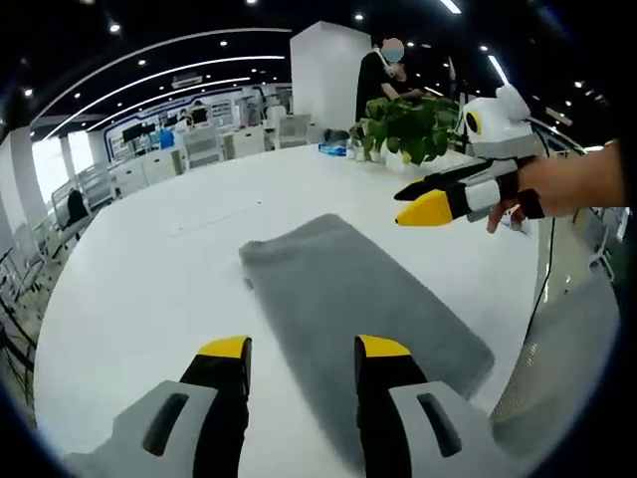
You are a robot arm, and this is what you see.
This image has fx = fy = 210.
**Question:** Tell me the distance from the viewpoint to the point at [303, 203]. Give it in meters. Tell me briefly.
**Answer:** Along the camera's viewing axis, the point at [303, 203] is 0.491 m out.

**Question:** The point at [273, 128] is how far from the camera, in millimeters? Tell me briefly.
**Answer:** The point at [273, 128] sits 2519 mm from the camera.

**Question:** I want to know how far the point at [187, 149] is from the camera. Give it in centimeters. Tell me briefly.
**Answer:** The distance from the camera to the point at [187, 149] is 206.1 cm.

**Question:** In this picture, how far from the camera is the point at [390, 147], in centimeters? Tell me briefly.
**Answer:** From the viewpoint of this photo, the point at [390, 147] is 59.7 cm away.

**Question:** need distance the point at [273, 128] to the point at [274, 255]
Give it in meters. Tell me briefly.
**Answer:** The estimated distance from the point at [274, 255] to the point at [273, 128] is 2.736 m.

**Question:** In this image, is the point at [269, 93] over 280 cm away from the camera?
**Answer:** yes

